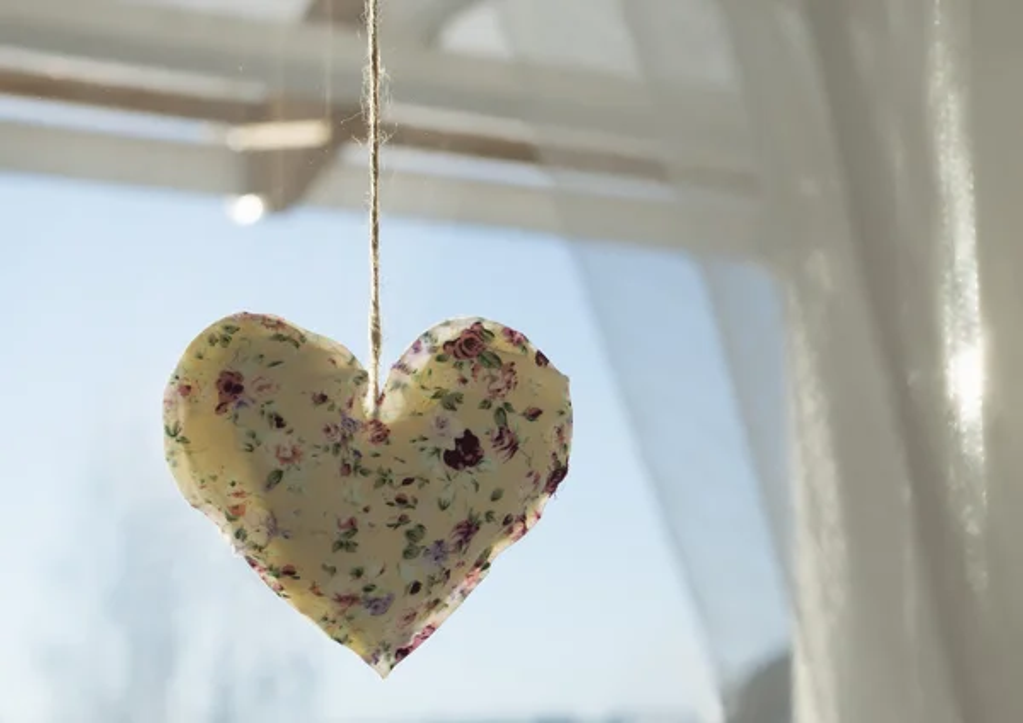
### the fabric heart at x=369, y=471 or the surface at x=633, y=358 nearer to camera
Between the fabric heart at x=369, y=471 and the surface at x=633, y=358, the one that comes first in depth is the fabric heart at x=369, y=471.

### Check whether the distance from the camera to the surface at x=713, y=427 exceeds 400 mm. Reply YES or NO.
YES

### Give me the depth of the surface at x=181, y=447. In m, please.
From where the picture was taken, the surface at x=181, y=447 is about 0.512 m away.

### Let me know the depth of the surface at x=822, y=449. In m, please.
The surface at x=822, y=449 has a depth from the camera of 0.648 m.

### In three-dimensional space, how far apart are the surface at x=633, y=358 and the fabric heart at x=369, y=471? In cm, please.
Going straight from the surface at x=633, y=358 to the fabric heart at x=369, y=471 covers 14.7 cm.

